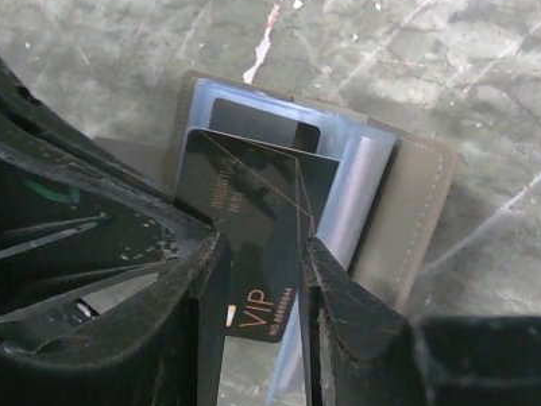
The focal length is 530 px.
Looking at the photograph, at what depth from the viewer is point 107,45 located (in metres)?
0.278

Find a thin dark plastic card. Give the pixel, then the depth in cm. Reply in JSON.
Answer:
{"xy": [248, 192], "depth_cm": 18.0}

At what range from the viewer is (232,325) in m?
0.210

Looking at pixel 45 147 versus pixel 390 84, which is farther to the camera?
pixel 390 84

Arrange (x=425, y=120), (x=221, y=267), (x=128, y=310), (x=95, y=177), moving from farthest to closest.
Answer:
(x=425, y=120) > (x=95, y=177) > (x=221, y=267) > (x=128, y=310)

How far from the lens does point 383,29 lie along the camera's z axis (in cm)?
20.6

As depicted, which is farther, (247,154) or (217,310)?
(247,154)

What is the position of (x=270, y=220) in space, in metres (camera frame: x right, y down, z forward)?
(0.000, 0.006, 0.185)

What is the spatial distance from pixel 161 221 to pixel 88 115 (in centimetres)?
13.9

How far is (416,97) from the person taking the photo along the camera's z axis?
0.203m

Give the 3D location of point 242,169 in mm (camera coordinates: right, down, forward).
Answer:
(-9, -11, 176)

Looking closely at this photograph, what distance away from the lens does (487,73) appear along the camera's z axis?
0.621 ft

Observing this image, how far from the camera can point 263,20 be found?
0.758 ft

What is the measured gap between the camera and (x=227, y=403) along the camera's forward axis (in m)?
0.267

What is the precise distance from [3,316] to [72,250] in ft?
0.094

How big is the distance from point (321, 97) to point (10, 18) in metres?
0.209

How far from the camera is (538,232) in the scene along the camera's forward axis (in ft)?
0.615

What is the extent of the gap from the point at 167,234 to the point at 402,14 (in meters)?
0.122
